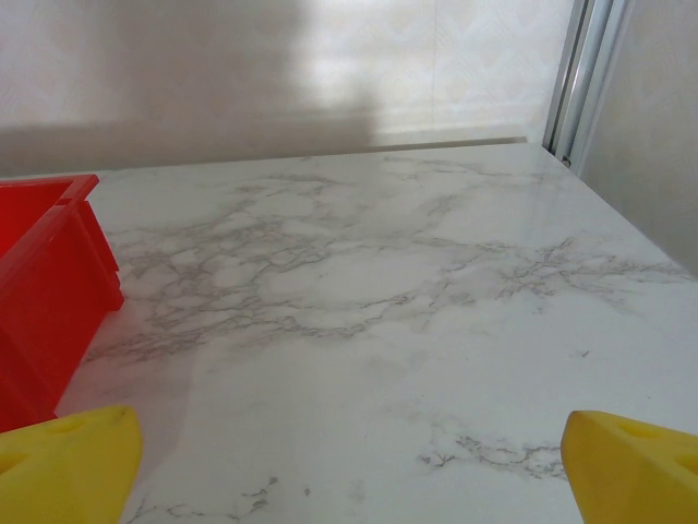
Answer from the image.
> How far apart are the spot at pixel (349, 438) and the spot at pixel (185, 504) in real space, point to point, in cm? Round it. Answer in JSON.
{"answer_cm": 7}
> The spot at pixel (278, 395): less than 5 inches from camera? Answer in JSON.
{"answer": false}
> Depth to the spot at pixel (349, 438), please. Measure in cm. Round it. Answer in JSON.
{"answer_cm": 20}
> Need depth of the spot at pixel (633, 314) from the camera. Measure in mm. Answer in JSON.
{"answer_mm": 254}
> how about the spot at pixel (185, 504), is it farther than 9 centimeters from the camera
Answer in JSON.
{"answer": true}
